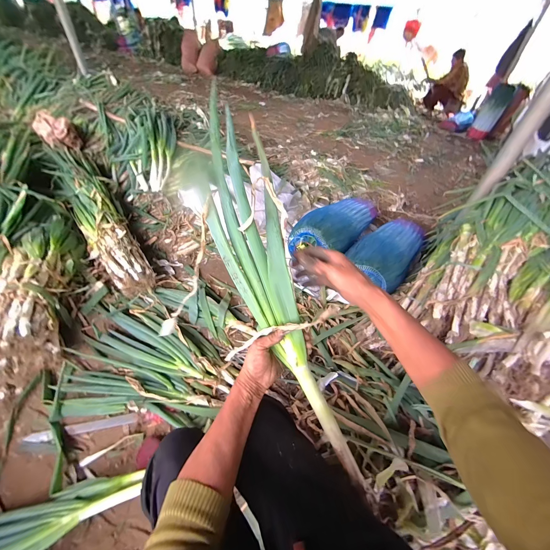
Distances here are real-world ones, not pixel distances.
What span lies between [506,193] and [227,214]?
39.57 inches

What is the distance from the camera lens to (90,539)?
23.92 inches

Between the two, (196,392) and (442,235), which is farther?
(442,235)

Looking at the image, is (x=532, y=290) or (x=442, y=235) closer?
(x=532, y=290)

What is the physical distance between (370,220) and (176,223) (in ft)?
3.779

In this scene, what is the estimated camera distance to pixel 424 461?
0.630 m

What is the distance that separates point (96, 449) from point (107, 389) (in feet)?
0.556

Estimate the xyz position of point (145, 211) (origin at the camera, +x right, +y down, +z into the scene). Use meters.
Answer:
(-0.688, -0.338, 1.290)

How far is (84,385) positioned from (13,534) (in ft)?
1.172

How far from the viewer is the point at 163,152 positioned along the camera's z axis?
55.49 inches

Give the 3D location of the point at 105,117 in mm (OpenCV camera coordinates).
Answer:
(-1128, -1052, 1614)

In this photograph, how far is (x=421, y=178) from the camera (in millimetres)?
2281

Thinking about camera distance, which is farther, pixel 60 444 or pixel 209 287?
pixel 209 287

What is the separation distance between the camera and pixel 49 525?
22.30 inches

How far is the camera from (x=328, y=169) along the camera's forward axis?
6.509 ft

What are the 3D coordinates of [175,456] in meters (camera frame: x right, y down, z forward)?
(-0.150, 0.274, 0.365)

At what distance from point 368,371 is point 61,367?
3.530ft

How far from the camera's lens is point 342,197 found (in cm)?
185.2

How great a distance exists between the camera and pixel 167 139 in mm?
1463

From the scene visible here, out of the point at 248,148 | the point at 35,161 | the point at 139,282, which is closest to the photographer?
the point at 139,282

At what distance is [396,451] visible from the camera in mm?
624

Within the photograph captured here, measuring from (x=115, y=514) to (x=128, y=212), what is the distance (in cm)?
120.3

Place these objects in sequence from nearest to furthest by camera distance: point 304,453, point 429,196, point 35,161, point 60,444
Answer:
point 304,453
point 60,444
point 35,161
point 429,196
